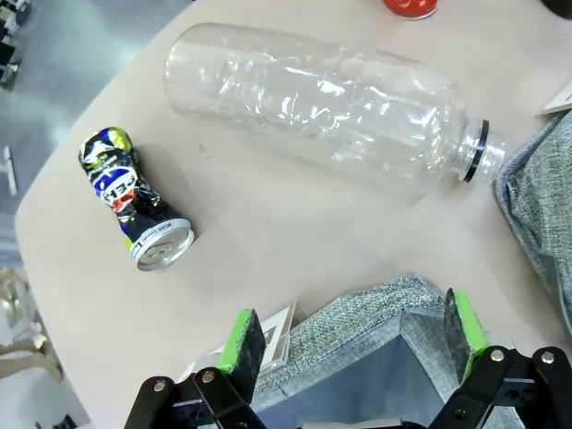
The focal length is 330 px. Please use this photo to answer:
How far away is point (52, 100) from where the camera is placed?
1.787 m

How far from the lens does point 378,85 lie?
164 mm

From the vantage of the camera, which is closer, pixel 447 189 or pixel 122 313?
pixel 447 189

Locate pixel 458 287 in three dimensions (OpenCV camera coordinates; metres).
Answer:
(0.124, 0.052, 0.214)

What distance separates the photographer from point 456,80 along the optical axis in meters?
0.229

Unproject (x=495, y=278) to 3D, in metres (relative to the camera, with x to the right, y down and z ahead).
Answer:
(0.152, 0.046, 0.207)

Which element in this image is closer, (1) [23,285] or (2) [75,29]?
(1) [23,285]

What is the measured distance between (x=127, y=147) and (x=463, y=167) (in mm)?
263

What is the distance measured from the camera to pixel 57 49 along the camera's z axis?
1.879 metres

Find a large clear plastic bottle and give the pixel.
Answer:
(315,104)

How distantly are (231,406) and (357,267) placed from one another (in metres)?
0.173

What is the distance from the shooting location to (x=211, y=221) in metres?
0.276

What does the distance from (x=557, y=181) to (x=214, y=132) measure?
0.261m

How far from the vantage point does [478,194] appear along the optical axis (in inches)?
8.55

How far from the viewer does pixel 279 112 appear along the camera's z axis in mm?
189

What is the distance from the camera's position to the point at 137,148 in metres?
0.311

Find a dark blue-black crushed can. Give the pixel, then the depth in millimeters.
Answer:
(134, 199), 246 millimeters

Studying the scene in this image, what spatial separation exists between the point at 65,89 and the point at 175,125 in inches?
83.30

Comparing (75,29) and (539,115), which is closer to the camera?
(539,115)
